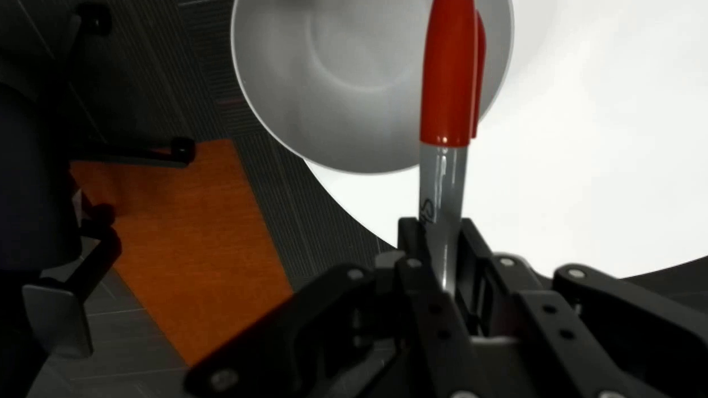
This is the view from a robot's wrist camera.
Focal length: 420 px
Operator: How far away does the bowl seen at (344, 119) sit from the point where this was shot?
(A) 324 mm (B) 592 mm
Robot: A
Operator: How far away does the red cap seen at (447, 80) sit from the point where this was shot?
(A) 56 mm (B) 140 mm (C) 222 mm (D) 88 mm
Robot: B
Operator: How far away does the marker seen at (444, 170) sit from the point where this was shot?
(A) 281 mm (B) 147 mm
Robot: B
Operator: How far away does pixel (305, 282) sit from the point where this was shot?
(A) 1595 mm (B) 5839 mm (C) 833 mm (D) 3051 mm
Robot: A
